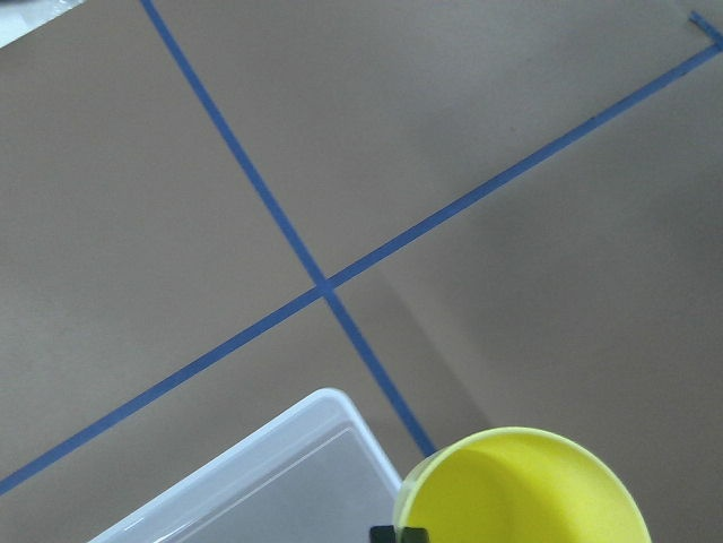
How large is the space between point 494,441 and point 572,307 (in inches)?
7.83

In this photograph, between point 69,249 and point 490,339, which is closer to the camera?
point 490,339

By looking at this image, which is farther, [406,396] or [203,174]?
[203,174]

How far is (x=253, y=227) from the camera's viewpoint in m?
0.44

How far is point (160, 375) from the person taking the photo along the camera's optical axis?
0.41m

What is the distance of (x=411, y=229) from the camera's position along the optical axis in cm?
42.2

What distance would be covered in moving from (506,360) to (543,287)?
0.206ft

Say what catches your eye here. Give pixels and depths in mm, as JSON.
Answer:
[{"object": "yellow cup", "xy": [525, 491], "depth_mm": 233}]

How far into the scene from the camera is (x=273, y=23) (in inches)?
19.69

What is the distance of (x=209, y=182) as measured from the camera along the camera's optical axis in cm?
45.5

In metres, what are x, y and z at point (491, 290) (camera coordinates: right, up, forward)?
(0.099, -0.012, 0.400)

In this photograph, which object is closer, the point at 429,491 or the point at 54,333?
the point at 429,491

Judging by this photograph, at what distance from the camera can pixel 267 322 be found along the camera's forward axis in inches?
16.17

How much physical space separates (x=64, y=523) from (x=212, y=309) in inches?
7.31

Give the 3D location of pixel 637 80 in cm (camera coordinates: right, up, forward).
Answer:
(23.2, 16.3, 44.1)

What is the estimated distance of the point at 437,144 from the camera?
44.3 centimetres

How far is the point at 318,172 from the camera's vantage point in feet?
1.47

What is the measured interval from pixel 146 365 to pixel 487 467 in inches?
11.19
